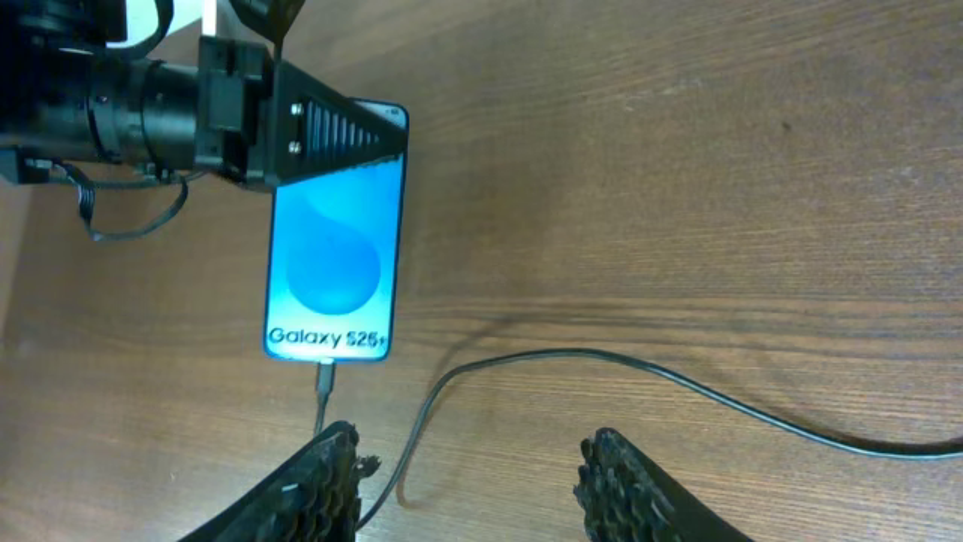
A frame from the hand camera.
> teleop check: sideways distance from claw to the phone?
8.5 cm left
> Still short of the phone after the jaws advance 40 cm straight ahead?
no
